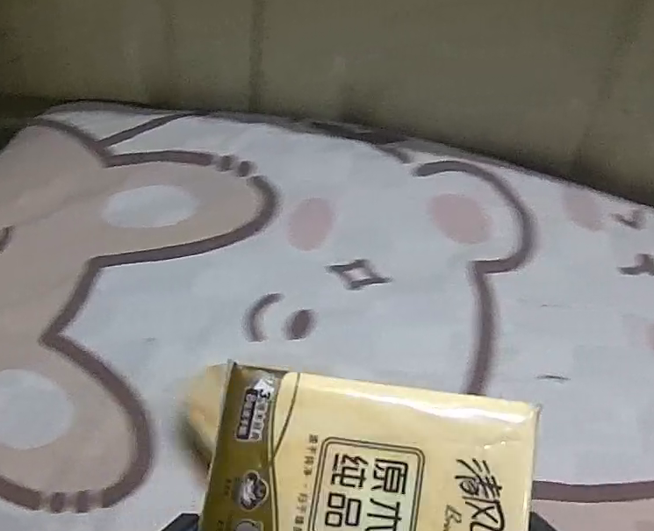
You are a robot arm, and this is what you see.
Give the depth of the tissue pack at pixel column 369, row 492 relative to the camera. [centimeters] around 12.9 cm
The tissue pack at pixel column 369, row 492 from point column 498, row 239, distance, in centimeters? around 34.3 cm
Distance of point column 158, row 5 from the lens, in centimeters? around 46.1 cm
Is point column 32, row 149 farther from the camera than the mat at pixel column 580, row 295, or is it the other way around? point column 32, row 149
